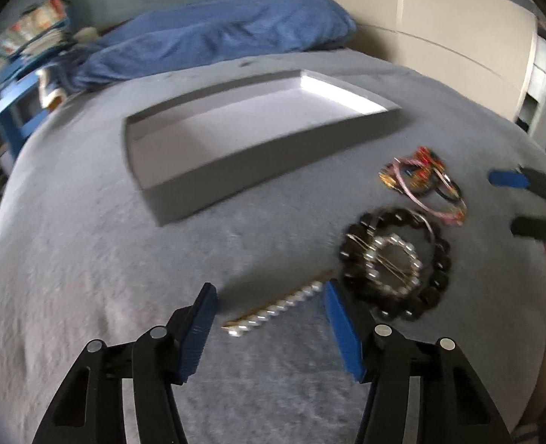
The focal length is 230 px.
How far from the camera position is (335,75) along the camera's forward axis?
46.8 cm

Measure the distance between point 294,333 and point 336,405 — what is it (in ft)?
0.145

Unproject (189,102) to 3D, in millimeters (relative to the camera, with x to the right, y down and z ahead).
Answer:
(-112, -161, 269)

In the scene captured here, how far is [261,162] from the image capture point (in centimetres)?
16.7

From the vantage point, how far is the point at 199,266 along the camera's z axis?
13.6cm

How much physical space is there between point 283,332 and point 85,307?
13.3 centimetres

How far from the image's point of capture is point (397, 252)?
13.7cm

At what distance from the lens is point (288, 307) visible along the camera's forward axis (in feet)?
0.386

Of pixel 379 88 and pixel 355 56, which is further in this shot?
pixel 355 56

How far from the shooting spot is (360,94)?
272 millimetres

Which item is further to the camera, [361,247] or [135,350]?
[361,247]

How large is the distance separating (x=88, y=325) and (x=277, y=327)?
12.2 centimetres

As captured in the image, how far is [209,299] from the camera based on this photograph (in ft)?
0.344

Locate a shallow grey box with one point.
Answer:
(256, 138)

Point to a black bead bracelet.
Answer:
[396,262]

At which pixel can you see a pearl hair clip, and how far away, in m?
[272, 310], 0.116 m

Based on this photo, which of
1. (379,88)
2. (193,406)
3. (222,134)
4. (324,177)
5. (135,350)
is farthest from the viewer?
(379,88)

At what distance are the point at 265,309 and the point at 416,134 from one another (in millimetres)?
297

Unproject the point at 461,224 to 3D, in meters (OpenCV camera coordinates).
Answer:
(0.162, 0.000, 0.151)

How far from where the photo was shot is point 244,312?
0.116 m
